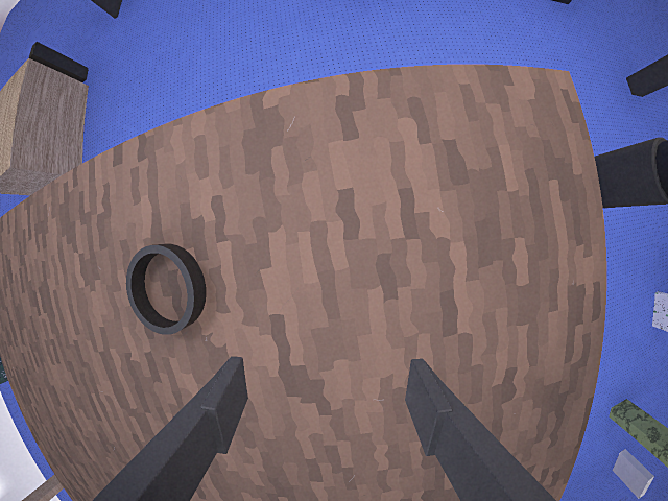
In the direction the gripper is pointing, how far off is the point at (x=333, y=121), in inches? 6
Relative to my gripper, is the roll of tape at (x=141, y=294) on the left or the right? left
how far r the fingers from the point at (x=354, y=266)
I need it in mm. 150
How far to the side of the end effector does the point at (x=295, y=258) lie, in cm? left: 3
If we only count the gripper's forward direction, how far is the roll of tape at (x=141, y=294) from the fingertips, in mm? 159
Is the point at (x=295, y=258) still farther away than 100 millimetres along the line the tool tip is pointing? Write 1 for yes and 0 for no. 1
